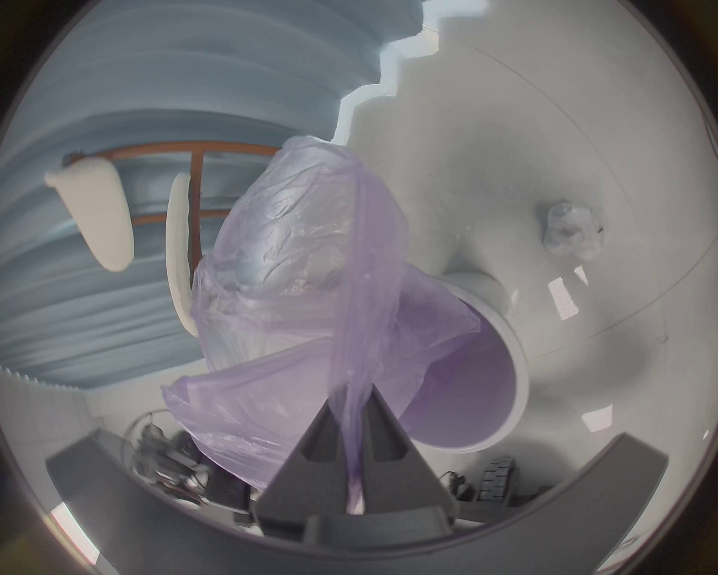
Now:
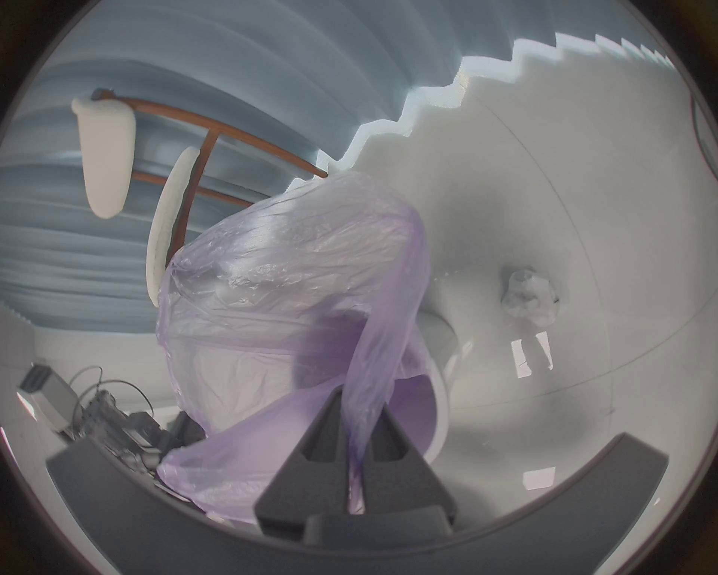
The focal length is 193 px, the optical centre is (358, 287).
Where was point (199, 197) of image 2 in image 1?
[205, 220]
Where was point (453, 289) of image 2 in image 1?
[489, 240]
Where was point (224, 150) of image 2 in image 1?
[214, 166]
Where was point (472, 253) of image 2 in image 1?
[499, 198]
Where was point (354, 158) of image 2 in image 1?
[346, 133]
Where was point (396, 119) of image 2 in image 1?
[377, 81]
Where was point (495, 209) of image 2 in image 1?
[511, 146]
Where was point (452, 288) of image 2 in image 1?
[487, 238]
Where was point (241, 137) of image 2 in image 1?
[226, 148]
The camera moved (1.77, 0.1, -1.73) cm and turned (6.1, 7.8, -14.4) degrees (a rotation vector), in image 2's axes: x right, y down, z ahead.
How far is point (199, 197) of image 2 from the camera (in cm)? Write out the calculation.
Same point in image 1: (205, 220)
Lens distortion: too large to triangulate
Depth ≈ 60.1 cm
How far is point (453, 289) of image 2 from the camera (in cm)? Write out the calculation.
Same point in image 1: (489, 240)
Lens distortion: too large to triangulate
Depth ≈ 36.5 cm
